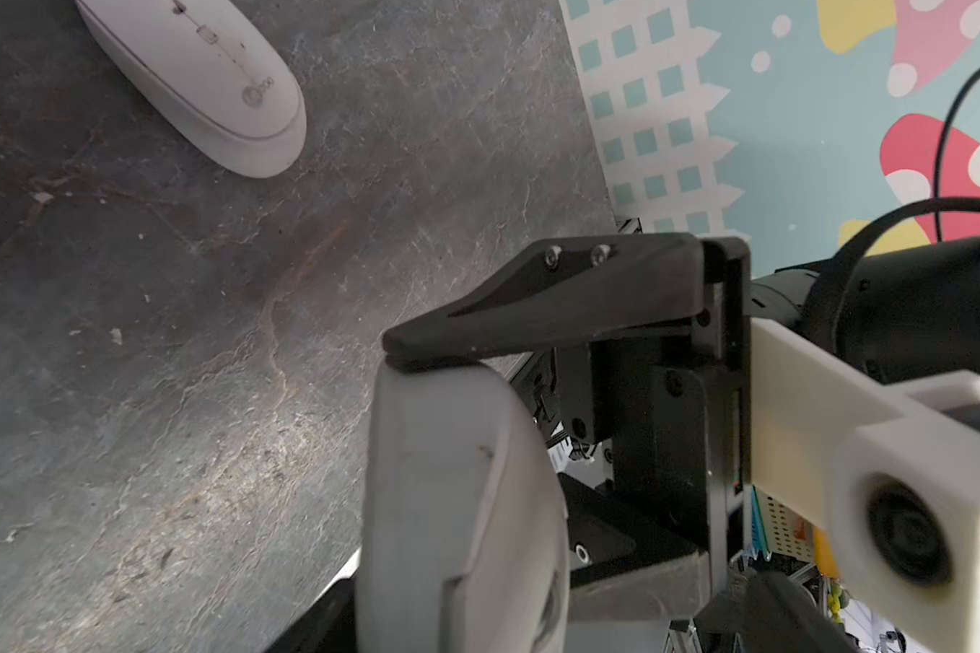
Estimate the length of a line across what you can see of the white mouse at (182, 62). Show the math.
Real span ≈ 5.7 cm
Edge pixels: (146, 98), (238, 9)
Span in the image = √((238 − 146)² + (98 − 9)²) = 128 px
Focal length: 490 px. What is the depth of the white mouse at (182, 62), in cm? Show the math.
Depth = focal length × real span ÷ span in the image = 490 × 5.7 ÷ 128 = 21.8 cm
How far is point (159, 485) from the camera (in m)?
0.212
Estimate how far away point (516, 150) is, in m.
0.465
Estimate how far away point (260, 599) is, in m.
0.242
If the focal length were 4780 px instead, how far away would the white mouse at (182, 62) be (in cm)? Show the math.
Depth = focal length × real span ÷ span in the image = 4780 × 5.7 ÷ 128 = 212.9 cm
